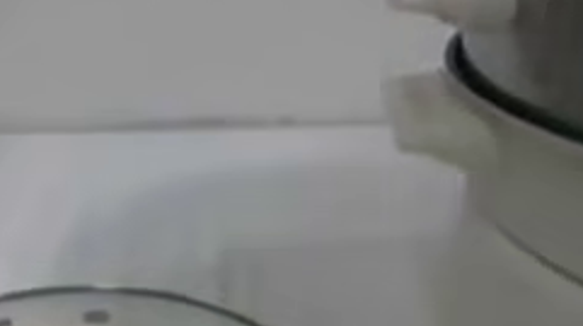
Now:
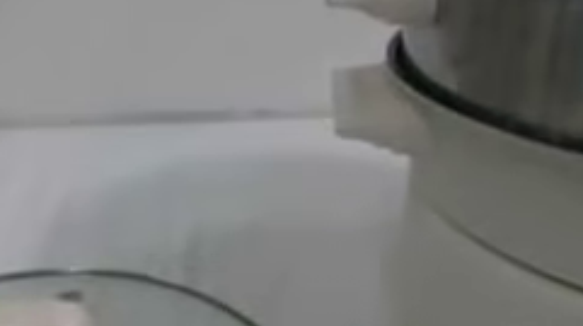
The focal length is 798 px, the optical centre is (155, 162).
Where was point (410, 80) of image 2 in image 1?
[477, 89]
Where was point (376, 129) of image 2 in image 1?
[440, 142]
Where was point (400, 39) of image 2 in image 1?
[459, 45]
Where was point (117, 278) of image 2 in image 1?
[144, 297]
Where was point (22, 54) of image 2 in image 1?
[37, 56]
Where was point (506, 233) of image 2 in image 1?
out of view
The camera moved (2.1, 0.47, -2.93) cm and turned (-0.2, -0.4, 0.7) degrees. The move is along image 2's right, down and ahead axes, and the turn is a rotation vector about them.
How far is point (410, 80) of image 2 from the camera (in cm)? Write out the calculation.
Same point in image 1: (477, 89)
Lens distortion: small
With the camera's turn undone = (477, 89) rotated by (0.2, 0.4, -0.7) degrees = (483, 82)
Parallax in x = 483 - 410 = 73 px
Pixels from centre = 483 - 155 = 328 px
Depth = (focal length × move right - pixels from centre × move ahead) / parallax = (798 × 2.1 - 328 × (-2.93)) / 73 = (1675.8 - (-961.04)) / 73 = 2636.84 / 73 = 36.1 cm
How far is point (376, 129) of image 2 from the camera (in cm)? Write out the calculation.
Same point in image 1: (440, 142)
Lens distortion: small
With the camera's turn undone = (440, 142) rotated by (0.2, 0.4, -0.7) degrees = (446, 136)
Parallax in x = 446 - 376 = 70 px
Pixels from centre = 446 - 155 = 291 px
Depth = (focal length × move right - pixels from centre × move ahead) / parallax = (798 × 2.1 - 291 × (-2.93)) / 70 = (1675.8 - (-852.63)) / 70 = 2528.43 / 70 = 36.1 cm
